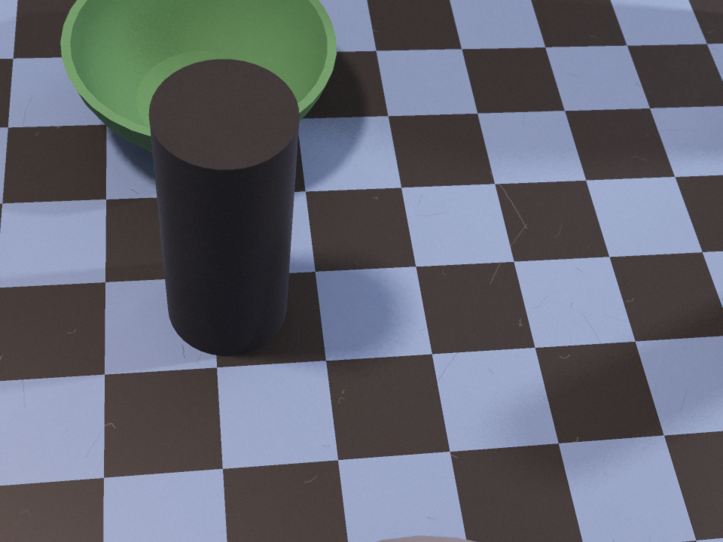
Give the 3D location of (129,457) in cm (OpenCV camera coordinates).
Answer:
(-6.5, 5.2, 30.5)

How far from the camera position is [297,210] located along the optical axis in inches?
14.18

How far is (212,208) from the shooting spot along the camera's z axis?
268 millimetres

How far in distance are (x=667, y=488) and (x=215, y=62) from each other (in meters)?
0.174

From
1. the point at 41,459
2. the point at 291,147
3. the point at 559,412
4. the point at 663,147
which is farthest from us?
the point at 663,147

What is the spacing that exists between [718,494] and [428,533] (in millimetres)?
86

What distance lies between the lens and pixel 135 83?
379 mm

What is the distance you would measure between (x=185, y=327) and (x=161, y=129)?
3.08 inches

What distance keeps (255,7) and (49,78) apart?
76 millimetres

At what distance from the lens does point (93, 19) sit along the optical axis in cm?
36.7

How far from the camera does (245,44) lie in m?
0.391

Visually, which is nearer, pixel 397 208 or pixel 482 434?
pixel 482 434

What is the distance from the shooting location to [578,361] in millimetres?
337

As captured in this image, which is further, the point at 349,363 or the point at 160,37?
the point at 160,37

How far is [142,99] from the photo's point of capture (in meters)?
0.376

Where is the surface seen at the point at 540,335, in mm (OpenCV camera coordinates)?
(56, 20, 341)

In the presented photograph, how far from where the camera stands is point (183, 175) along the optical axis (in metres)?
0.261
